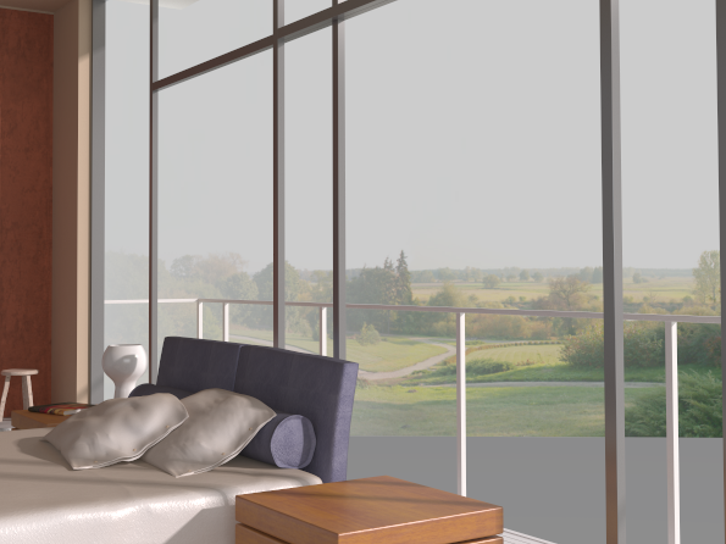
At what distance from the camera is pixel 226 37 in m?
24.7

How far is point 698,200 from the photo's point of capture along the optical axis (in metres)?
23.2

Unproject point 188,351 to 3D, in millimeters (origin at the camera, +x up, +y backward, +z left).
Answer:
(-361, -4976, 789)

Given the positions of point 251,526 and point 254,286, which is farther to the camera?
point 254,286

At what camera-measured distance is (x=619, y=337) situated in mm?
3281

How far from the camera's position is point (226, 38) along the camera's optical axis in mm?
24648

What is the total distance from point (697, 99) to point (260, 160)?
32.1 ft

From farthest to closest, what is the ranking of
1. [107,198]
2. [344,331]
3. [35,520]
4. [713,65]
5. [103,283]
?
[107,198] > [713,65] > [103,283] > [344,331] > [35,520]

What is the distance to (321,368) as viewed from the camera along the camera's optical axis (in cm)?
395

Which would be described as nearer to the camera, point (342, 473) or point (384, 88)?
point (342, 473)

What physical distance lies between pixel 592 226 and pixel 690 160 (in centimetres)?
256

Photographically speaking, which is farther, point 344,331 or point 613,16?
point 344,331

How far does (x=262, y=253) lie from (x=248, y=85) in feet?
12.5

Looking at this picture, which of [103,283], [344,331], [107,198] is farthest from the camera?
[107,198]

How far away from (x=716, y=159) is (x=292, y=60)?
969 centimetres

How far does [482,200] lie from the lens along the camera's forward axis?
23878 millimetres

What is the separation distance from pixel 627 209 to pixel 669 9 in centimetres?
451

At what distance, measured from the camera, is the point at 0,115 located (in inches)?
303

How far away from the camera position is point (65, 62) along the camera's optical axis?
7649 millimetres

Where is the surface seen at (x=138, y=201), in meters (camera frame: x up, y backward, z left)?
(1.61, -24.92, 5.10)

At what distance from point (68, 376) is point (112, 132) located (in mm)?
18272

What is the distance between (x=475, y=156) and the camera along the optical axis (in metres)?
23.9

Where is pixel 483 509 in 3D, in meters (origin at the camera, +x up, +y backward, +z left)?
(-0.69, -3.14, -0.35)
